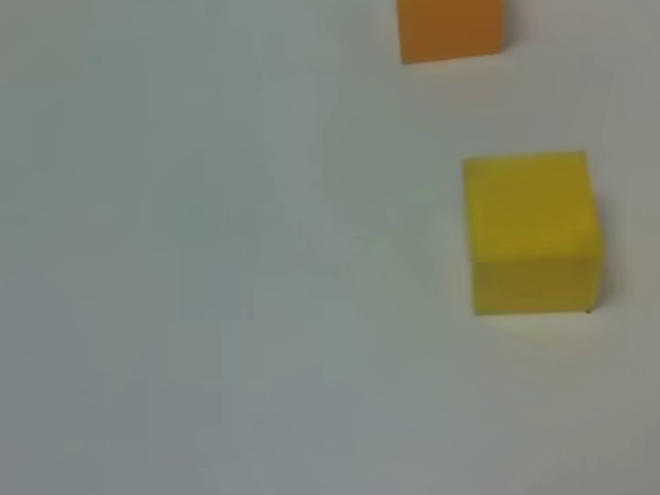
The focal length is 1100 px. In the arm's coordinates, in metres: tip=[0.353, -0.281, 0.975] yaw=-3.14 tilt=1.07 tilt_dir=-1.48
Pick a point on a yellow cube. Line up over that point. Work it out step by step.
Yellow cube: at (532, 224)
Spot straight below the gripper: below the image
Error right in the image ~ 0.072 m
Error up in the image ~ 0.161 m
Image right, in the arm's axes = (cos(yaw), sin(yaw)) = (cos(-3.14), sin(-3.14)) = (-1.000, -0.002)
Image up, in the arm's axes = (-sin(yaw), cos(yaw)) = (0.002, -1.000)
Move = error right * image right + error up * image up = 0.072 * (-1.000, -0.002) + 0.161 * (0.002, -1.000) = (-0.072, -0.161) m
New position = tip + move = (0.353, -0.281) + (-0.072, -0.161) = (0.281, -0.442) m
Distance to move = sqrt((-0.072)**2 + (-0.161)**2) = 0.176 m
Lined up before the move (within 0.02 m)? 0.176 >= 0.02, so no
